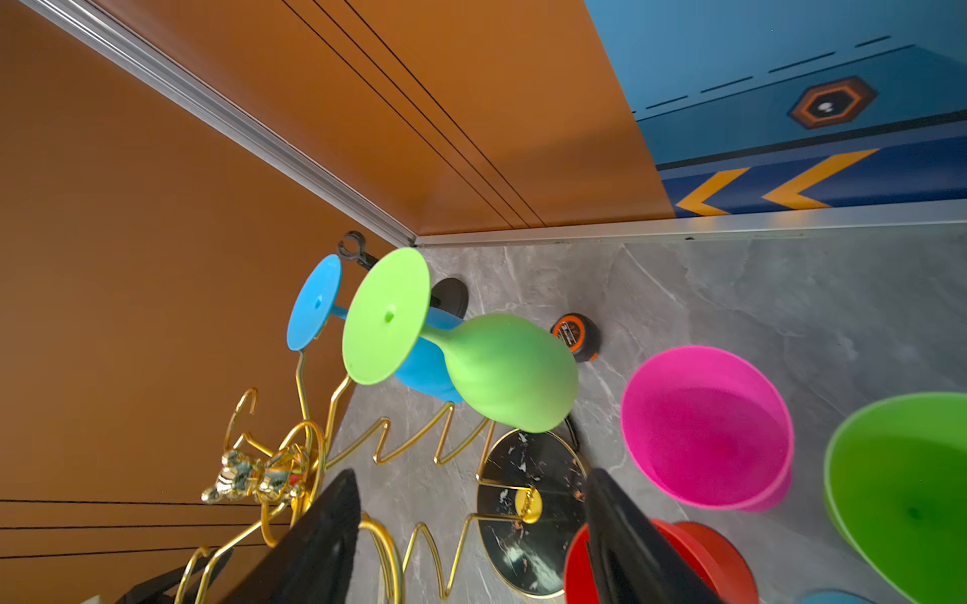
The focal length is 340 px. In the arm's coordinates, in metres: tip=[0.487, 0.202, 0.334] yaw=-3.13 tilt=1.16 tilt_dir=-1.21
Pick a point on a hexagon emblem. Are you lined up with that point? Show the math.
Hexagon emblem: at (832, 101)
Where the gripper would land if lowered vertically: (696, 518)
Gap right in the image ~ 0.192 m
Gap up in the image ~ 0.253 m
Image right, in the arm's axes = (cos(yaw), sin(yaw)) = (cos(-3.13), sin(-3.13)) = (-1.000, -0.012)
Image up, in the arm's axes = (-sin(yaw), cos(yaw)) = (0.012, -1.000)
Move = gap right * image right + gap up * image up = 0.192 * (-1.000, -0.012) + 0.253 * (0.012, -1.000) = (-0.189, -0.255) m
Target = tip + move = (0.487, 0.202) + (-0.189, -0.255) = (0.298, -0.053) m
Distance to move = sqrt((-0.189)**2 + (-0.255)**2) = 0.317 m
Lined up (within 0.02 m)? 0.317 >= 0.02, so no
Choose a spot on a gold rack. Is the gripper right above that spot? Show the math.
Gold rack: at (517, 471)
Where the gripper would land if lowered vertically: (696, 518)
Gap right in the image ~ -0.173 m
Gap up in the image ~ 0.047 m
Image right, in the arm's axes = (cos(yaw), sin(yaw)) = (cos(-3.13), sin(-3.13)) = (-1.000, -0.012)
Image up, in the arm's axes = (-sin(yaw), cos(yaw)) = (0.012, -1.000)
Move = gap right * image right + gap up * image up = -0.173 * (-1.000, -0.012) + 0.047 * (0.012, -1.000) = (0.174, -0.045) m
Target = tip + move = (0.487, 0.202) + (0.174, -0.045) = (0.661, 0.157) m
Distance to move = sqrt(0.174**2 + (-0.045)**2) = 0.180 m
Lined up (within 0.02 m)? 0.180 >= 0.02, so no
